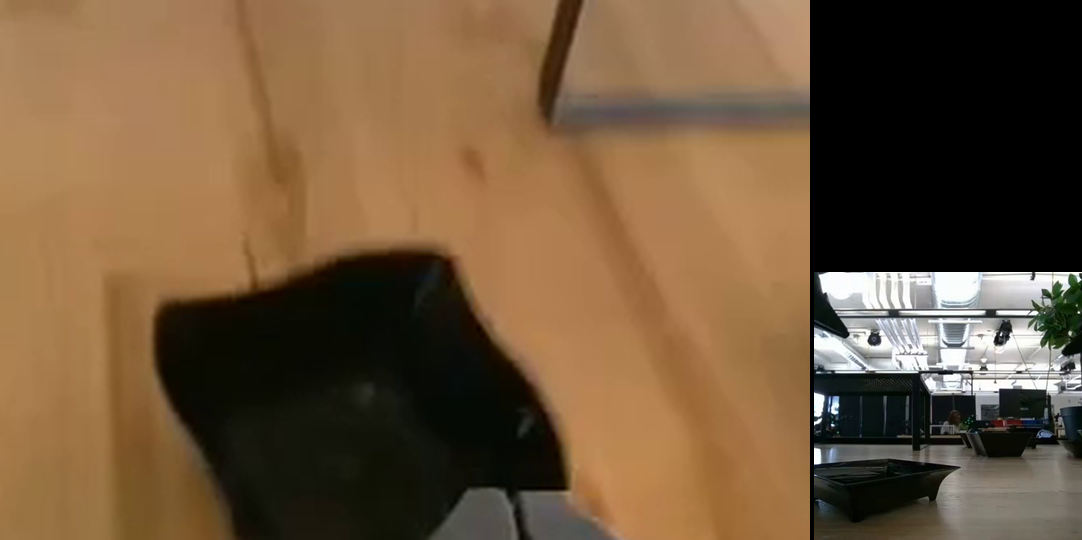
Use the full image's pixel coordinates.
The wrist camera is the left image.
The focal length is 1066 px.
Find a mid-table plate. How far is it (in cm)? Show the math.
Position in the image: (344, 407)
Opposite edges: (205, 464), (490, 341)
Size in the image = √((490 − 205)² + (464 − 341)²) = 310 px
Real size ≈ 8.5 cm
Distance from the camera = focal length × real size ÷ size in the image = 1066 × 8.5 ÷ 310 = 29.2 cm
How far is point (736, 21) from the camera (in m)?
0.45
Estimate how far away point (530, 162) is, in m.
0.38
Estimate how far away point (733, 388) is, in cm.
32.9
